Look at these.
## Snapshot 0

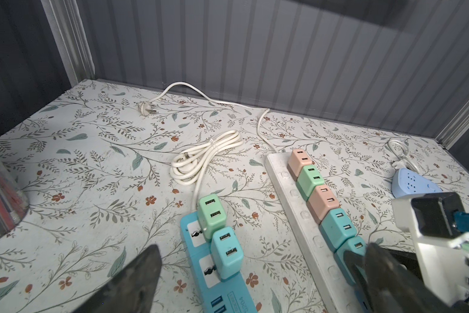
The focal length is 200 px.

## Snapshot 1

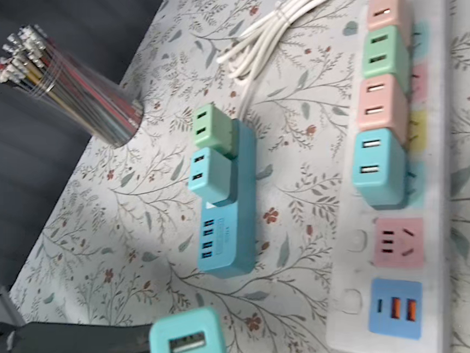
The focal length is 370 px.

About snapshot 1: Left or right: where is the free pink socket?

Right

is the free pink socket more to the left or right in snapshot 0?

Right

